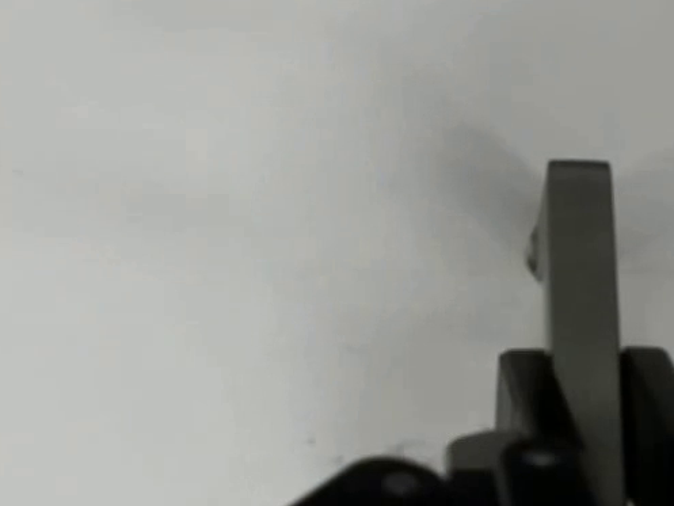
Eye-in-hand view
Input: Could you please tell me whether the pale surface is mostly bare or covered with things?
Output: The pale surface is mostly bare, with only a few faint marks.
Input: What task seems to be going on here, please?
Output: No clear task can be made out, as the gripper is just in front of a plain pale surface.
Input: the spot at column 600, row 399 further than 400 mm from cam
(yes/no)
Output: no
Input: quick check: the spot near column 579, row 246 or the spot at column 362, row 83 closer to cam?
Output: the spot near column 579, row 246
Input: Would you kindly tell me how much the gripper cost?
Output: The photo can't tell me that.
